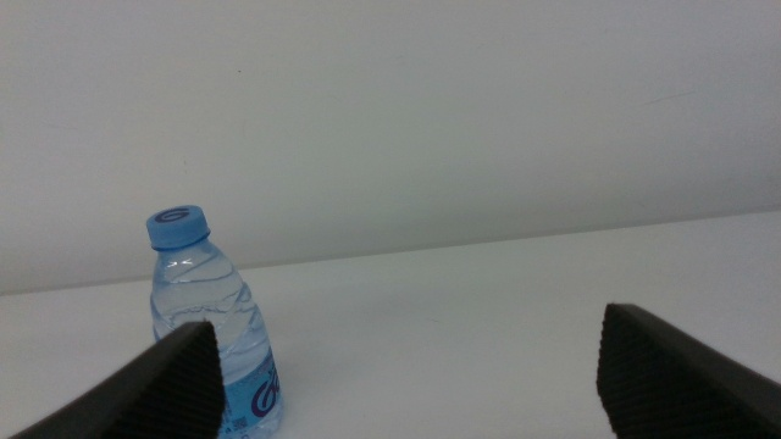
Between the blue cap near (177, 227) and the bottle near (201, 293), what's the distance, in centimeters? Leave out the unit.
4.1

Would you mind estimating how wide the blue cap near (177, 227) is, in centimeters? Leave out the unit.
3.2

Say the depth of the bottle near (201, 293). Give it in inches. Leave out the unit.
12.8

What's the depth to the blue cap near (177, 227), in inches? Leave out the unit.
12.8

